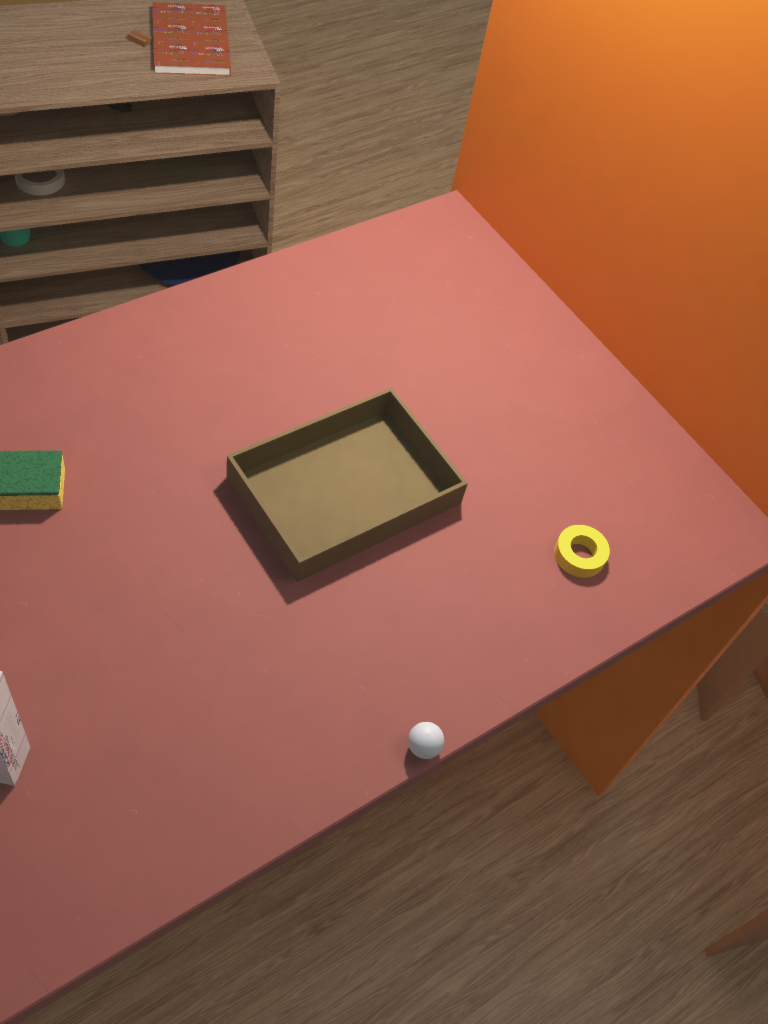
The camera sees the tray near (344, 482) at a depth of 1.3 m.
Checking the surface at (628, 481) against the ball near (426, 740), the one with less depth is the ball near (426, 740).
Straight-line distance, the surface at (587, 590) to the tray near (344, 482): 0.3 m.
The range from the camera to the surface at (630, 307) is 1.4 m.
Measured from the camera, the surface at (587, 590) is 1.2 m away.
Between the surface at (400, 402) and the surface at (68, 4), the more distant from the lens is the surface at (68, 4).
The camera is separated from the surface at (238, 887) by 1.0 m.
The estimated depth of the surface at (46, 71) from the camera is 2.0 m.
